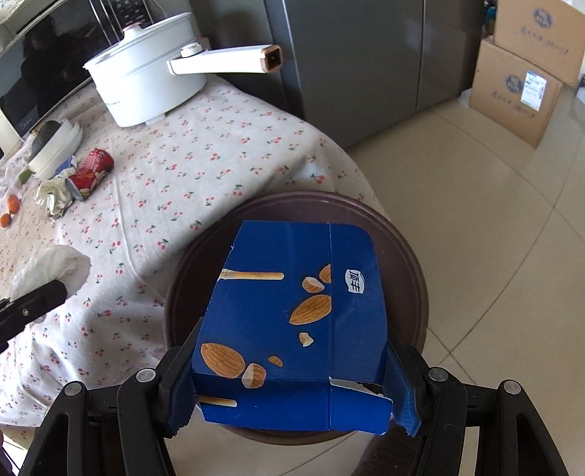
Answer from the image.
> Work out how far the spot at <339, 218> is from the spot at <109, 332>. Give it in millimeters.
Around 315 millimeters.
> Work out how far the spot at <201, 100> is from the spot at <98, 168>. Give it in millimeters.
Around 235 millimeters.
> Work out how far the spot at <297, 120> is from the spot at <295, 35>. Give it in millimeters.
Around 209 millimeters.
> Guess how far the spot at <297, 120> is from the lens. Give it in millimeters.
Around 345 millimeters.
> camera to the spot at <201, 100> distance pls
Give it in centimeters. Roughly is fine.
Around 45 centimeters.
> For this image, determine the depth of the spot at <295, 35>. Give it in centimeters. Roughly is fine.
Around 38 centimeters.
